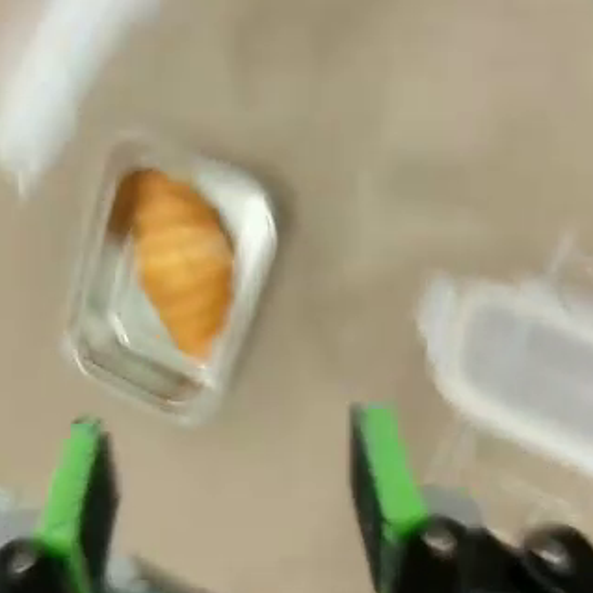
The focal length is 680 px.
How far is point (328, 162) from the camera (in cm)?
46.6
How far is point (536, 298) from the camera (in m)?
0.440
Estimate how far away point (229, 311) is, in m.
0.495
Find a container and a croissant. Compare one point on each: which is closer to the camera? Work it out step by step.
Container: pixel (119, 341), depth ≈ 56.1 cm
Croissant: pixel (181, 242), depth ≈ 47.8 cm
Comparison: 47.8 < 56.1
Closer to the camera: croissant
